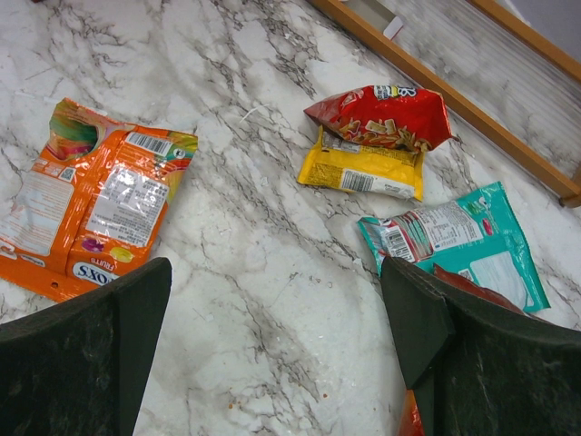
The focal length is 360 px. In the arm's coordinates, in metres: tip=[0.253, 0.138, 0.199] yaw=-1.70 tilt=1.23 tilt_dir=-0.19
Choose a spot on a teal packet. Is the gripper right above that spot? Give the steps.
Teal packet: at (470, 235)
Spot straight below the gripper: (250, 309)
Gap right in the picture ~ 0.207 m
Gap up in the picture ~ 0.065 m
Picture right, in the arm's axes = (cos(yaw), sin(yaw)) = (cos(-1.70), sin(-1.70)) = (-0.129, -0.992)
Picture up, in the arm's axes = (-sin(yaw), cos(yaw)) = (0.992, -0.129)
Move = gap right * picture right + gap up * picture up = 0.207 * (-0.129, -0.992) + 0.065 * (0.992, -0.129) = (0.038, -0.214) m
New position = tip + move = (0.253, 0.138) + (0.038, -0.214) = (0.291, -0.076) m
Length of the move = sqrt(0.038**2 + (-0.214)**2) = 0.217 m
Lined up (within 0.02 m)? 0.217 >= 0.02, so no
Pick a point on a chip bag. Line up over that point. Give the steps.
Chip bag: at (82, 224)
Spot straight below the gripper: (250, 309)
Gap right in the picture ~ -0.140 m
Gap up in the picture ~ 0.062 m
Picture right, in the arm's axes = (cos(yaw), sin(yaw)) = (cos(-1.70), sin(-1.70)) = (-0.129, -0.992)
Picture up, in the arm's axes = (-sin(yaw), cos(yaw)) = (0.992, -0.129)
Move = gap right * picture right + gap up * picture up = -0.140 * (-0.129, -0.992) + 0.062 * (0.992, -0.129) = (0.080, 0.131) m
New position = tip + move = (0.253, 0.138) + (0.080, 0.131) = (0.333, 0.269) m
Length of the move = sqrt(0.080**2 + 0.131**2) = 0.153 m
Already lined up (within 0.02 m)? 0.153 >= 0.02, so no
